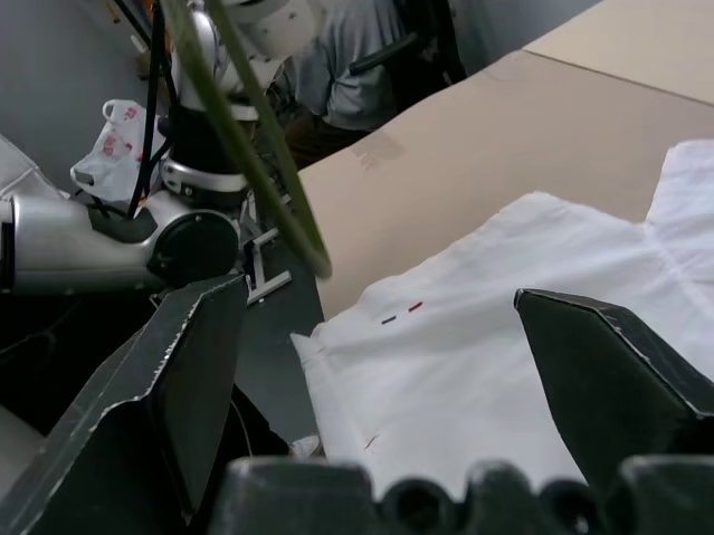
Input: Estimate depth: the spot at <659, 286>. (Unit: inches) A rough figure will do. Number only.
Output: 11
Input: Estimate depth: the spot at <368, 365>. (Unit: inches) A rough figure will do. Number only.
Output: 13
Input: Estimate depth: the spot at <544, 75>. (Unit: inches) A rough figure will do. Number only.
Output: 21
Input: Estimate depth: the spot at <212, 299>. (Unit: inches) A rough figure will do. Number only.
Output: 3
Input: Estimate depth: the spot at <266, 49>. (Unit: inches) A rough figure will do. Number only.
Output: 11
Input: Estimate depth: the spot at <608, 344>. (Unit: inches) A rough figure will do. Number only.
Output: 3
